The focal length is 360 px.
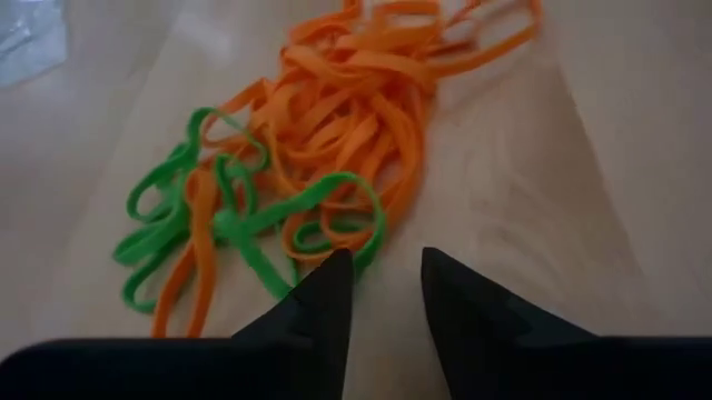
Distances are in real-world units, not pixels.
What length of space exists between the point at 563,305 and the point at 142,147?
19.6 cm

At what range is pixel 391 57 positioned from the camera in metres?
0.134

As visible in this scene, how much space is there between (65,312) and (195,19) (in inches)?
7.58

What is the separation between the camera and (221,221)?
5.19 inches

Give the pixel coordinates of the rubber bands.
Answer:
[323,145]

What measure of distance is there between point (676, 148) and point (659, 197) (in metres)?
0.021

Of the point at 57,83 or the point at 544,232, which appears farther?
the point at 57,83

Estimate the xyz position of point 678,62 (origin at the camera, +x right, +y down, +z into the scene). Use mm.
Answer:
(120, -53, 134)

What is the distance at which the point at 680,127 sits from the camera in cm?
12.1

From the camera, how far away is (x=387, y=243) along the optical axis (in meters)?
0.123

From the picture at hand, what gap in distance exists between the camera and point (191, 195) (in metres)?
0.141

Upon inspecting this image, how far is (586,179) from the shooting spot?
0.391ft

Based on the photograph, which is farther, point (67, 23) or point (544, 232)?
point (67, 23)

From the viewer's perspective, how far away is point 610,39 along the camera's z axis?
14.7cm

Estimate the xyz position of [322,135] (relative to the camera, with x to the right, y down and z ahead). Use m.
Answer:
(-0.013, -0.025, 0.130)

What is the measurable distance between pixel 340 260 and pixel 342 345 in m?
0.022

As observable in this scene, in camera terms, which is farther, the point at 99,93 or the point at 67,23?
the point at 67,23

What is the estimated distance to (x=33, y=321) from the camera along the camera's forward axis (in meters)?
0.143
